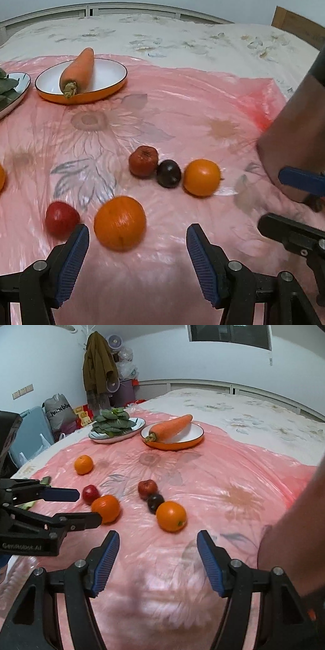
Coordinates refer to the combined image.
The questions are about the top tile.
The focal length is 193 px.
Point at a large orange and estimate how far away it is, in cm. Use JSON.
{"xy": [119, 223], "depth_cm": 14.2}
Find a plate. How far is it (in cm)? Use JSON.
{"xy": [22, 83], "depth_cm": 28.2}
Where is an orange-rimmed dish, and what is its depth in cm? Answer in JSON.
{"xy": [103, 91], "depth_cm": 27.3}
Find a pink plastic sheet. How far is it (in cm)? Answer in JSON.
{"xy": [166, 107], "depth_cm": 27.8}
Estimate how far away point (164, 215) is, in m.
0.176
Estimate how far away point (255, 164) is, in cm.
23.4
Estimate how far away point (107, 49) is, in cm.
43.2
